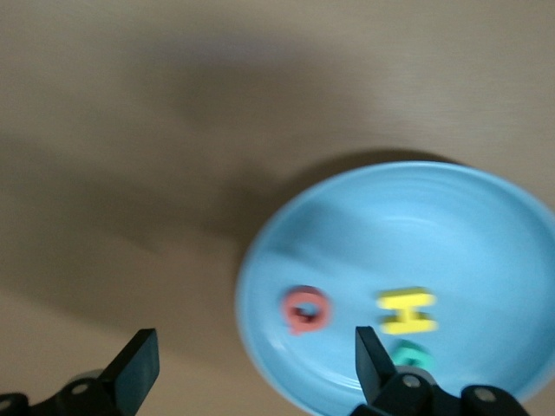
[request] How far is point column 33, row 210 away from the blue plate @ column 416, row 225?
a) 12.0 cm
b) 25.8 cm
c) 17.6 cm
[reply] b)
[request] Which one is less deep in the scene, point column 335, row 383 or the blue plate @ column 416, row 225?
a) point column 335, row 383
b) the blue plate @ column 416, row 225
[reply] b)
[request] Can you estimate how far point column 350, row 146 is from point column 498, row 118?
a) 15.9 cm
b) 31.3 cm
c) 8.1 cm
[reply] c)
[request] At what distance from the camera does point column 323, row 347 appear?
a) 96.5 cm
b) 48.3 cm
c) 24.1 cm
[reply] c)
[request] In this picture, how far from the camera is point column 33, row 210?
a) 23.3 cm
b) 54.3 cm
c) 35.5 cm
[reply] a)
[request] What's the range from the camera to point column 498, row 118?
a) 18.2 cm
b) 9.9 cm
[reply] a)
